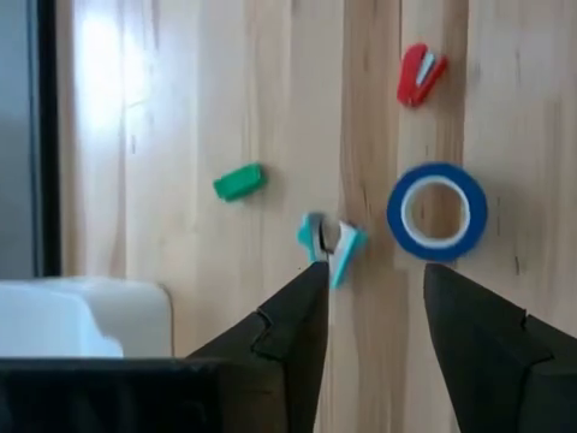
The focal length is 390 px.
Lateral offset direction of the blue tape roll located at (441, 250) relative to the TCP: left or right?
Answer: right
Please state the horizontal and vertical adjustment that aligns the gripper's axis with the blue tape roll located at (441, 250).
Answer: 2.0 inches right / 1.8 inches down
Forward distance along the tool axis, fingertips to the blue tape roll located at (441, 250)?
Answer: 5.0 inches
